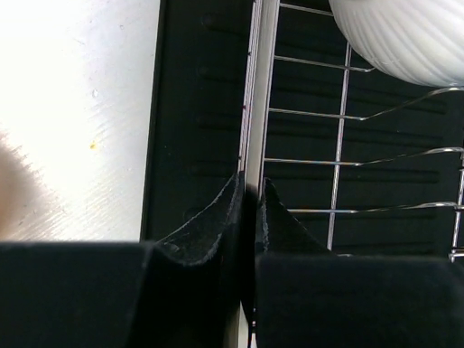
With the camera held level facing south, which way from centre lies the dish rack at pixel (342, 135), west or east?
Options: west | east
west
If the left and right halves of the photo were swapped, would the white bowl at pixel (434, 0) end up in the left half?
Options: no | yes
yes
